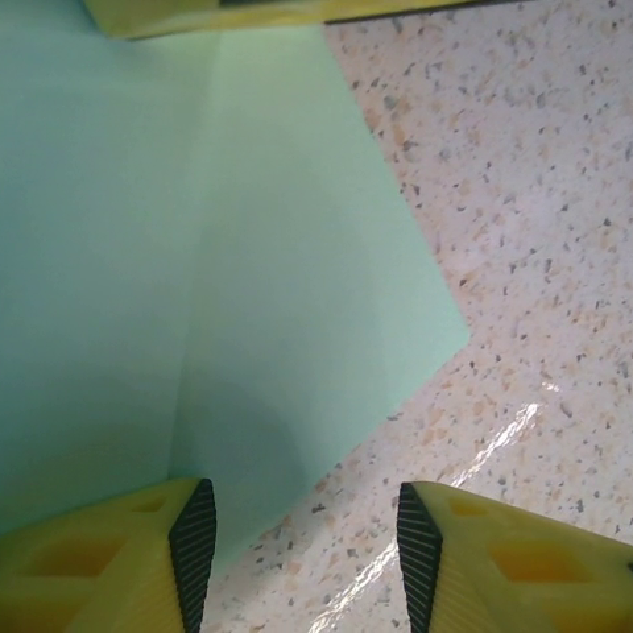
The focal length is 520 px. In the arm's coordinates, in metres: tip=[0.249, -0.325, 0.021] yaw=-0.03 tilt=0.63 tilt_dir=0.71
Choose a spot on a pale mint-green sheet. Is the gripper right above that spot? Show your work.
Pale mint-green sheet: at (157, 269)
Where the gripper would land: (282, 484)
Gap right in the picture ≈ -0.024 m
Gap up in the picture ≈ 0.042 m
Picture right, in the arm's axes = (cos(yaw), sin(yaw)) = (cos(-0.03), sin(-0.03)) = (1.000, -0.030)
Picture up, in the arm's axes = (-sin(yaw), cos(yaw)) = (0.030, 1.000)
Move = gap right × picture right + gap up × picture up = -0.024 × (1.000, -0.030) + 0.042 × (0.030, 1.000) = (-0.023, 0.043) m
New position = tip + move = (0.249, -0.325) + (-0.023, 0.043) = (0.226, -0.282) m
Length of the move = √((-0.023)² + 0.043²) = 0.049 m
Lined up (within 0.02 m)? 0.049 ≥ 0.02, so no
